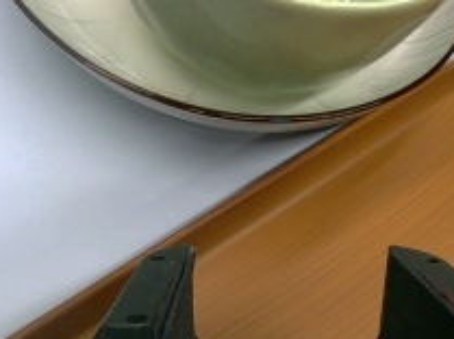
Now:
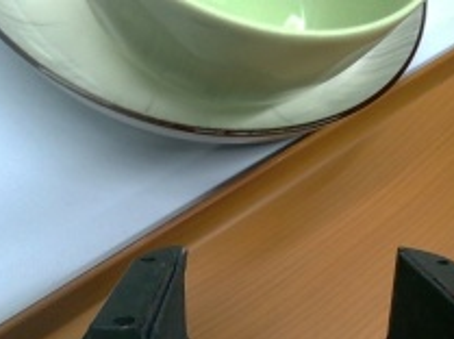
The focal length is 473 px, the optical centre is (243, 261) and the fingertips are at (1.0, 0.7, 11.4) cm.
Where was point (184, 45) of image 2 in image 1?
[221, 26]
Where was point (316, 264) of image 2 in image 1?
[357, 259]
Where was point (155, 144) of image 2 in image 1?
[196, 136]
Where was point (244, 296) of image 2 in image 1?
[275, 297]
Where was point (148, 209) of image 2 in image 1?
[189, 202]
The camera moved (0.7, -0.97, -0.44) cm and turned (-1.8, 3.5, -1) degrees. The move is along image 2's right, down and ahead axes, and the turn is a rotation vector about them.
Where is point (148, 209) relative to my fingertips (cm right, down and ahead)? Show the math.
Same point in image 1: (189, 202)
Lens distortion: small
Corrected for the turn = (189, 202) rotated by (1.8, -3.5, 1) degrees = (160, 185)
Disparity in y = 185 - 209 = -24 px
Pixels from centre = 185 - 261 = -76 px
Depth = (focal length * move down - pixels from centre * move ahead) / disparity = (473 * (-0.97) - (-76) * (-0.44)) / (-24) = (-458.81 - 33.44) / (-24) = -492.25 / (-24) = 20.5 cm
Right of the camera = (x - centre x) * depth / focal length = (148 - 243) * 20.5 / 473 = -4.1 cm
Down from the camera = (y - centre y) * depth / focal length = (209 - 261) * 20.5 / 473 = -2.3 cm
From the fingertips = (right, down, depth) - fingertips = (-4.1, -2.3, 20.5) - (1.0, 0.7, 11.4) = (-5.1, -3.0, 9.1) cm
Between the fingers? no
